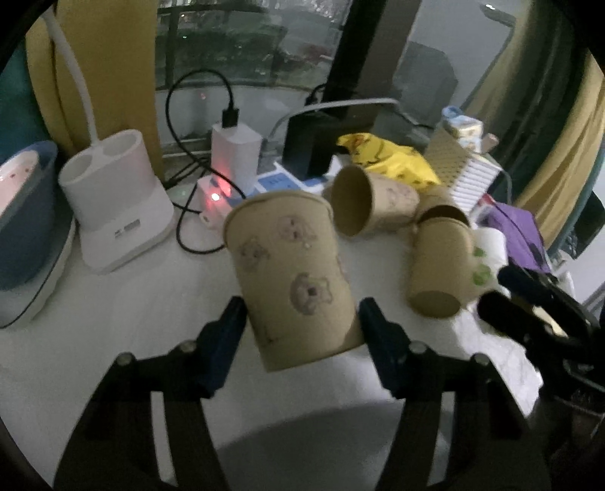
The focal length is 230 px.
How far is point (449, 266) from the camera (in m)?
0.17
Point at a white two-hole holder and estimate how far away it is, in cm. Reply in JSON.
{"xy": [123, 208], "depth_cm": 16.4}
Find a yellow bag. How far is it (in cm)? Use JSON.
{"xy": [379, 156], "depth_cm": 25.0}
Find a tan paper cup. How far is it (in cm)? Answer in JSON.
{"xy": [280, 237], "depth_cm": 10.9}
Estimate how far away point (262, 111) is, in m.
0.32
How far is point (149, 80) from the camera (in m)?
0.13
